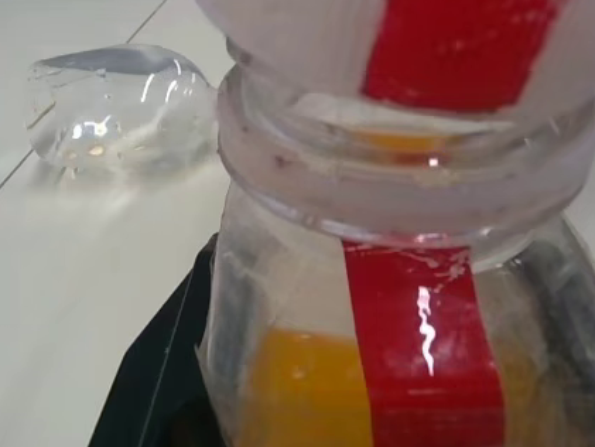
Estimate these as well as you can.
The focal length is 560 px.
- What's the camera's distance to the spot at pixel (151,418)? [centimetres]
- Roughly 6.0 cm from the viewpoint.
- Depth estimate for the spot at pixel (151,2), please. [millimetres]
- Looks like 555 mm.
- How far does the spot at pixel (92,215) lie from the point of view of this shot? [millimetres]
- The camera is 298 mm from the spot at pixel (92,215).
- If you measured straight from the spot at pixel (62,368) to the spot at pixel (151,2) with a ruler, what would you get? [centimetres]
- About 43.6 cm.
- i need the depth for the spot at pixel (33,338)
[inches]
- It's about 9.4 in away.
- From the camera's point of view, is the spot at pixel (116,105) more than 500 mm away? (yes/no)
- no
